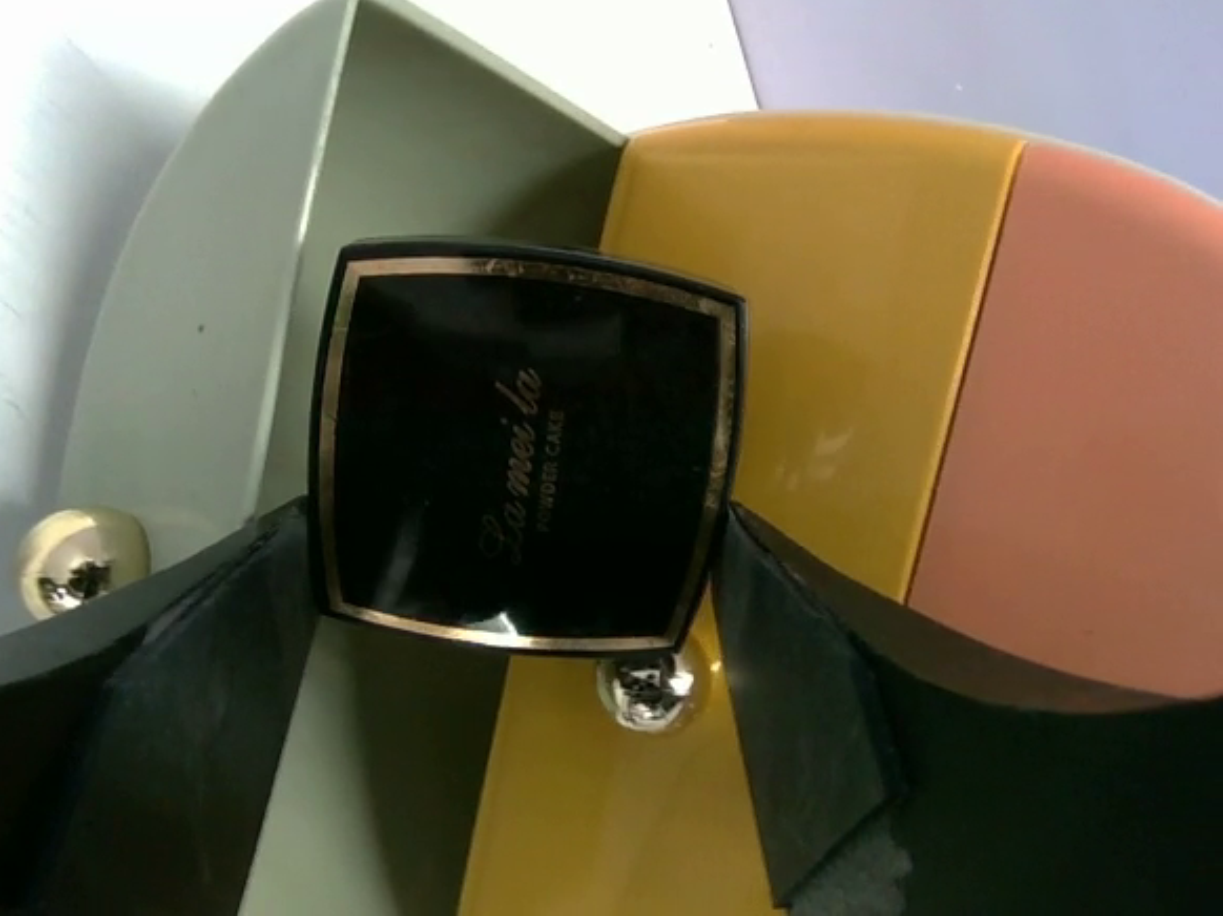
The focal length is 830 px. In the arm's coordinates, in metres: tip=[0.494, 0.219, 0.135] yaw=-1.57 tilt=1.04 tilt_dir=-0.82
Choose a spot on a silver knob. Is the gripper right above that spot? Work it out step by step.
Silver knob: at (80, 553)
Going straight down, the gripper lands at: (516, 515)
Offset right in the image ≈ -0.053 m
Offset up in the image ≈ -0.006 m
Image right, in the arm's axes = (cos(yaw), sin(yaw)) = (cos(-1.57), sin(-1.57)) = (0.001, -1.000)
Image up, in the arm's axes = (-sin(yaw), cos(yaw)) = (1.000, 0.001)
Move = offset right · image right + offset up · image up = -0.053 · (0.001, -1.000) + (-0.006) · (1.000, 0.001) = (-0.006, 0.053) m
Goal = tip + move = (0.494, 0.219) + (-0.006, 0.053) = (0.488, 0.272) m
Length of the move = √((-0.006)² + 0.053²) = 0.053 m
Lined up (within 0.02 m)? 0.053 ≥ 0.02, so no
